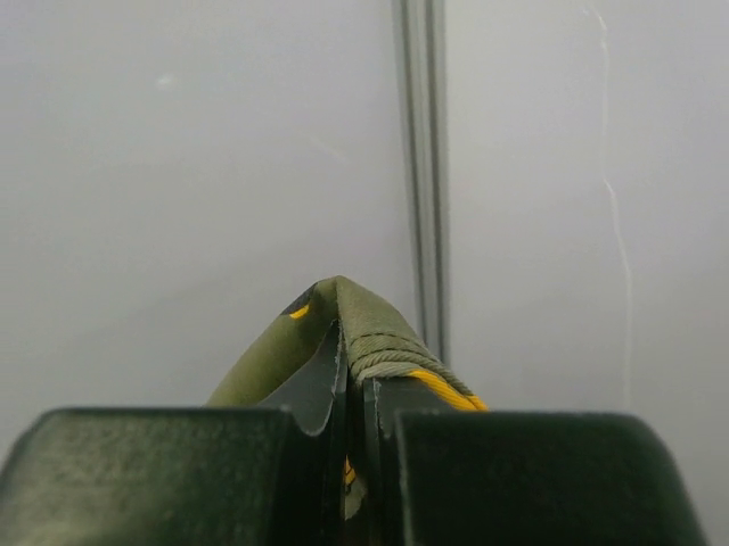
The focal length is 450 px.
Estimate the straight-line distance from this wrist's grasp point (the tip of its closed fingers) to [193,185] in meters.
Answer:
0.246

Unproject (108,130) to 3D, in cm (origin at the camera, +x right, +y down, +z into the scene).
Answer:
(-17.2, -9.8, 29.4)

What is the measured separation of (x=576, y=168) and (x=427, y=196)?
0.156 meters

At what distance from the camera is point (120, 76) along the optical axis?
286 millimetres

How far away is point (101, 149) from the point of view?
0.295 meters

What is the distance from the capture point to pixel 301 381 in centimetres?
9.4

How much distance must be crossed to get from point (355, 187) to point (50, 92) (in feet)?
0.797

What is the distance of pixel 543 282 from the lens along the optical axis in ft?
1.314

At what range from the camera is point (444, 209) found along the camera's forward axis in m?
0.468

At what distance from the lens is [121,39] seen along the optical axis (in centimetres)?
27.9

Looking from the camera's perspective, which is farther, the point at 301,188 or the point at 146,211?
the point at 301,188

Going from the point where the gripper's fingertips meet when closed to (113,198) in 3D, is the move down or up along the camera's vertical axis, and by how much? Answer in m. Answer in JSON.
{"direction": "up", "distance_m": 0.075}

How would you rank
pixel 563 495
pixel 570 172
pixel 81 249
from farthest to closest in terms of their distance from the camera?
pixel 570 172 → pixel 81 249 → pixel 563 495

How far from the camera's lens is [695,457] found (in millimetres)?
346

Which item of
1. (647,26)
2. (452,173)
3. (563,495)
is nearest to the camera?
(563,495)

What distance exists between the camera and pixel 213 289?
1.248ft

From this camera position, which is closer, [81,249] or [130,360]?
[81,249]

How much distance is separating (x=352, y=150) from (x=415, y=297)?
20.1 cm

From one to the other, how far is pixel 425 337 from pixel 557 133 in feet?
0.986

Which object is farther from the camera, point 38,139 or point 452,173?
point 452,173

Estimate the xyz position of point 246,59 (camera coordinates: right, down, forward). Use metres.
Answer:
(-0.089, -0.162, 0.327)

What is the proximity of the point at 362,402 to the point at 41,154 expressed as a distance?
0.298 metres

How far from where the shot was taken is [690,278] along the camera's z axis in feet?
0.969

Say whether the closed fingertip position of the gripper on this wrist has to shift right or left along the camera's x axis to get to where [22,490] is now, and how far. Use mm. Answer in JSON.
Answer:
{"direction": "left", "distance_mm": 22}

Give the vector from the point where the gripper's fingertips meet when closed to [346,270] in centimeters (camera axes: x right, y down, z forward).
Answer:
(-1.8, -2.7, 30.9)

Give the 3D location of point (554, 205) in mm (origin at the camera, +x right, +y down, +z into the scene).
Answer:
(154, -59, 362)

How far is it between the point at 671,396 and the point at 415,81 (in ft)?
1.114
